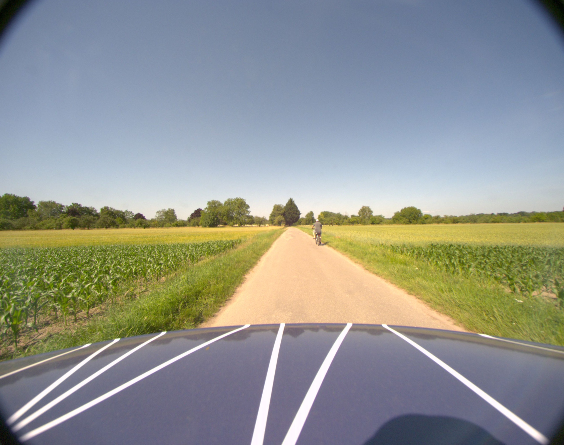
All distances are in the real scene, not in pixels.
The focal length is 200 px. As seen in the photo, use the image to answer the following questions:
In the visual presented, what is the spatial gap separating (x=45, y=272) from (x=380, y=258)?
12.3 m

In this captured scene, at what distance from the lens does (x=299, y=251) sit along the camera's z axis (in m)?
11.4

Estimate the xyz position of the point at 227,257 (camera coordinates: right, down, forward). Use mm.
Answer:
(-2810, 1657, 10016)

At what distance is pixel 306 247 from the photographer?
1295cm

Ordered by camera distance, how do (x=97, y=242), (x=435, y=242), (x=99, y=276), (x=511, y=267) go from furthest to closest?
(x=97, y=242), (x=435, y=242), (x=511, y=267), (x=99, y=276)

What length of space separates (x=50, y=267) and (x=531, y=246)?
86.5ft

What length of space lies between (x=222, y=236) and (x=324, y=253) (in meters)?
17.0

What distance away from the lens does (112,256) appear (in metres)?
11.3

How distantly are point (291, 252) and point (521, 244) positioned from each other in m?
17.4

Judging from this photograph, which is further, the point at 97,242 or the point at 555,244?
the point at 97,242

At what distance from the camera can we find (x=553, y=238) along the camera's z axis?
56.4 ft

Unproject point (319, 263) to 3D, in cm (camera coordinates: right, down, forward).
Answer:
(146, 156, 798)

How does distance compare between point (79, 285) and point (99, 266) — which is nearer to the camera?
point (79, 285)

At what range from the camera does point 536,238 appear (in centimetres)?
1790

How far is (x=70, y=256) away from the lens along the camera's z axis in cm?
1196

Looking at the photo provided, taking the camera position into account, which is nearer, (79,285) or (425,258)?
(79,285)

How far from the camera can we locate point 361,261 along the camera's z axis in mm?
7770

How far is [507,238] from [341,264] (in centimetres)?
2056

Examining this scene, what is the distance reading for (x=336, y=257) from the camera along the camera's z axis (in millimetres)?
9422

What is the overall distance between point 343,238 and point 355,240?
4.02 ft

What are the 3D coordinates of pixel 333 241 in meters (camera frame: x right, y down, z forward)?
(3.93, 1.33, 15.39)

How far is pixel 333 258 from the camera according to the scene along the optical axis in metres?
9.11

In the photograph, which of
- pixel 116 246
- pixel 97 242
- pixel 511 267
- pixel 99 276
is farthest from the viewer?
pixel 97 242
